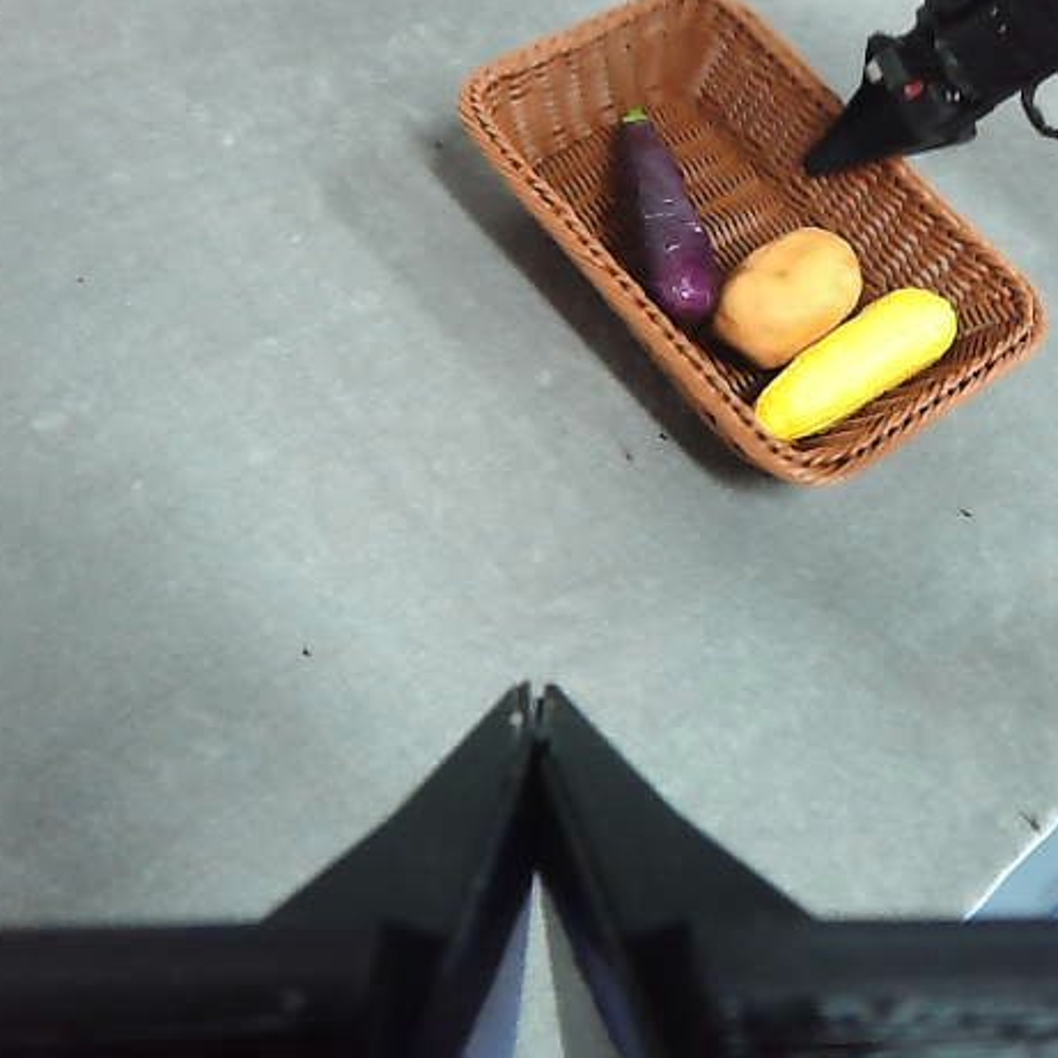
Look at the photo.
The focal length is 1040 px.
What depth would a depth sensor at the camera report for the potato at (799, 283) in cm?
Answer: 52.5
What depth would a depth sensor at the camera report for the basket in cm?
Answer: 63.3
What depth would a depth sensor at the camera report for the purple eggplant in cm?
Answer: 54.5
Longest visible extent of the potato at (799, 283) in cm?
Answer: 8.1
Does the potato at (799, 283) measure less than 10 cm from side to side?
Answer: Yes.
